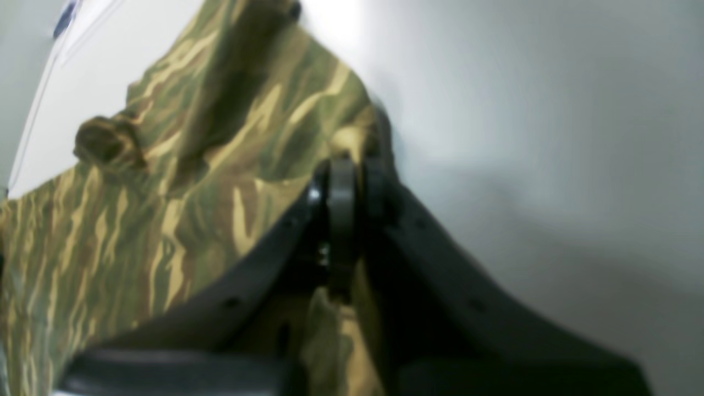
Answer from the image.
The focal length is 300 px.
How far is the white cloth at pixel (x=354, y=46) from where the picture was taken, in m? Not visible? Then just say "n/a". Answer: n/a
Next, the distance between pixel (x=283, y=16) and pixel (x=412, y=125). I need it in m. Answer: Roughly 0.103 m.
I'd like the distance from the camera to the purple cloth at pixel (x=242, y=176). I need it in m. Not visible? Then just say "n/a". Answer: n/a
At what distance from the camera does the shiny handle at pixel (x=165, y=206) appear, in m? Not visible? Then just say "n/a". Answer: n/a
